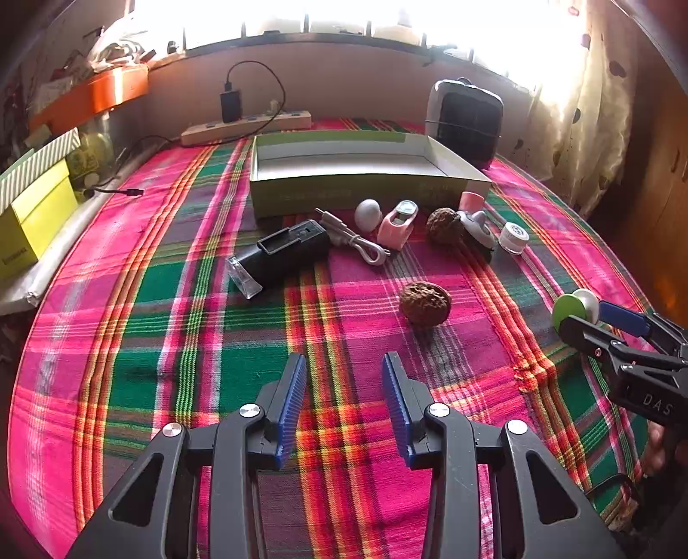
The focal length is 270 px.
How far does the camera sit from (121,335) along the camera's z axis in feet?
0.411

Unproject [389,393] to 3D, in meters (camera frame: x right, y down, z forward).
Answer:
(0.018, 0.039, 0.097)

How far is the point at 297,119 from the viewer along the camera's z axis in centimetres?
41.3

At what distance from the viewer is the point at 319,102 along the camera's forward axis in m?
0.488

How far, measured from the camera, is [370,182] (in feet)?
0.682

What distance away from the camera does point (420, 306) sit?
0.440 ft

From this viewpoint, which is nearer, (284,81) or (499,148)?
(284,81)

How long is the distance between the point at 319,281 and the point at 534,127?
0.874 m

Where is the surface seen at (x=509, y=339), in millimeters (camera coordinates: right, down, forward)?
(106, 30, 145)

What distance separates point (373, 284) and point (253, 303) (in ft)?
0.247

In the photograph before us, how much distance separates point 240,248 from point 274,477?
0.153m

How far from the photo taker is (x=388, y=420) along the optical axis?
0.112 metres

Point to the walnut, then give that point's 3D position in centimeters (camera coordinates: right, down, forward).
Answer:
[425,303], at (4.2, 0.6, 13.3)

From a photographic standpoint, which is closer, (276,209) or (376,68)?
(276,209)

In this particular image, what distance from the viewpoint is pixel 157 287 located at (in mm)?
155

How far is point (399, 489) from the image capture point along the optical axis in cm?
8.9

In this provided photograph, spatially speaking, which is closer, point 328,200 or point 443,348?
point 443,348

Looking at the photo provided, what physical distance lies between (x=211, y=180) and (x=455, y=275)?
279 mm
